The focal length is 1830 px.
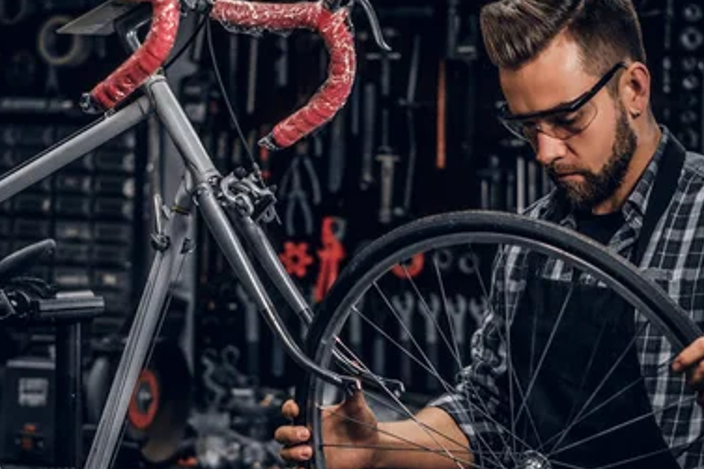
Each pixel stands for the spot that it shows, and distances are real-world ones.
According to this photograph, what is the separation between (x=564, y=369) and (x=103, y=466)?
0.89 metres

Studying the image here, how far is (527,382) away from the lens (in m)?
3.31

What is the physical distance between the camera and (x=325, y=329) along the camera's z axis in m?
3.00

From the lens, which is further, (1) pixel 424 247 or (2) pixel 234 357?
(2) pixel 234 357

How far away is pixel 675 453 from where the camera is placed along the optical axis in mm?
3113

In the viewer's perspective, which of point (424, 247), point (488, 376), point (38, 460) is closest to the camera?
point (424, 247)

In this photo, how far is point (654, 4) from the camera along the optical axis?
5650 millimetres

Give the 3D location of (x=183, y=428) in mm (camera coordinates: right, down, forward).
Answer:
(-525, 606, 5701)

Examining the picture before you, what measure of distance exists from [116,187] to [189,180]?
2.71m

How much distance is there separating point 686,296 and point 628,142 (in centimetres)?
28

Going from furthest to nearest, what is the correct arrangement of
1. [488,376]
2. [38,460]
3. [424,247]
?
1. [38,460]
2. [488,376]
3. [424,247]

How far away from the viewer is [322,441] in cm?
309

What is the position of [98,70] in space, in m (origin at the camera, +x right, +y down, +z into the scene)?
(-0.84, -0.55, 6.08)

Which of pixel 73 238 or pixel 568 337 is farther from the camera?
pixel 73 238

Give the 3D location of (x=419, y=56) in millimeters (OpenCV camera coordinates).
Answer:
(217, -572, 5913)

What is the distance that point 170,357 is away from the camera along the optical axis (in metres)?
5.59

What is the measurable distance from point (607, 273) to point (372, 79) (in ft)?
10.9

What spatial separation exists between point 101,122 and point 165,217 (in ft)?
0.68

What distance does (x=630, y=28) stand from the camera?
309 centimetres

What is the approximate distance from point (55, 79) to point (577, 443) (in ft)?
11.3

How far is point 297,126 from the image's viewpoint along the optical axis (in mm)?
3233

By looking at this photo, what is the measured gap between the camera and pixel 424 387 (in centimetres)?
602

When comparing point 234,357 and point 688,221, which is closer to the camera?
point 688,221
